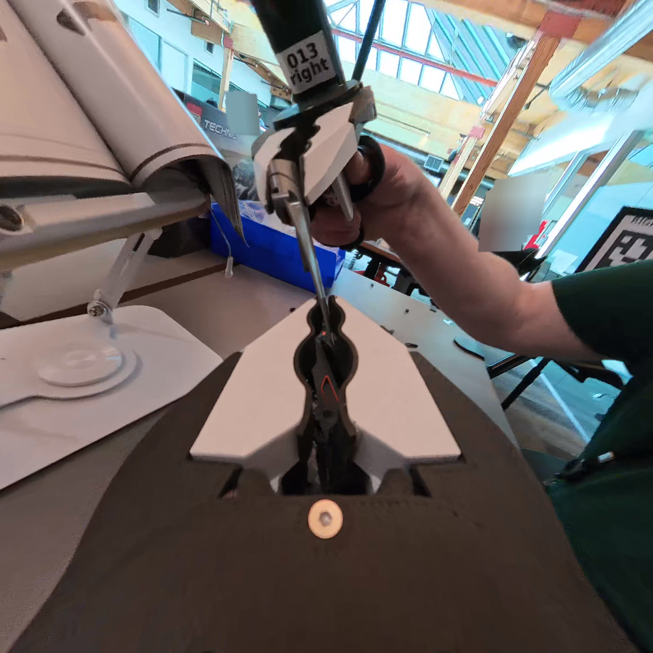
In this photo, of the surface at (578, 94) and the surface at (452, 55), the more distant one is the surface at (452, 55).
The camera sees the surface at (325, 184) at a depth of 5.9 inches.
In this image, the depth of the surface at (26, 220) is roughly 4.6 inches.
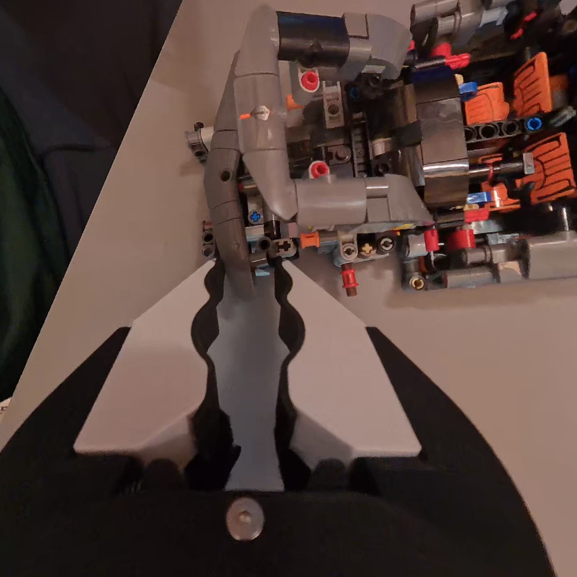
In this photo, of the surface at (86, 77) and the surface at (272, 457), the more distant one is the surface at (86, 77).
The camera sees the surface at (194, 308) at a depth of 3.8 inches.
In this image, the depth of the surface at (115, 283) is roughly 6.9 inches.
